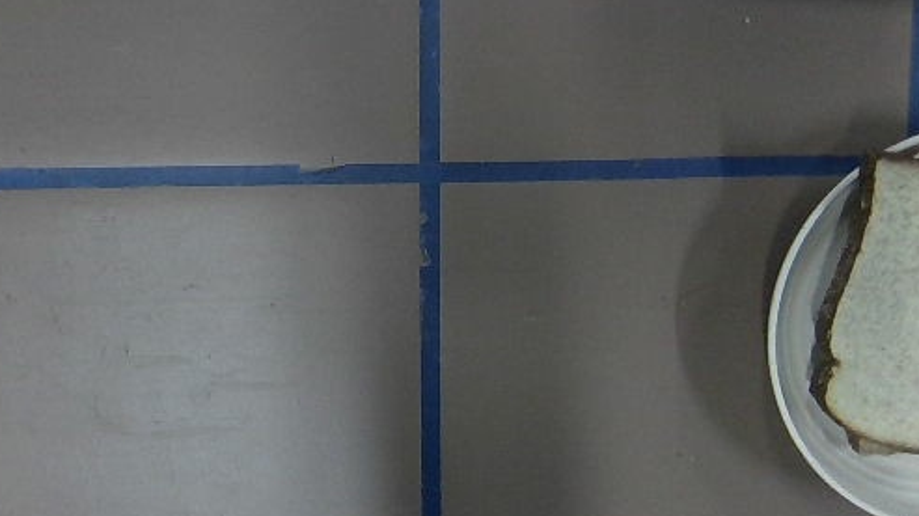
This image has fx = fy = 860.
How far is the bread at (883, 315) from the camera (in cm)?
42.4
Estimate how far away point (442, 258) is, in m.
0.433
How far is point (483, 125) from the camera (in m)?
0.426
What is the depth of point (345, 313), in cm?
43.5
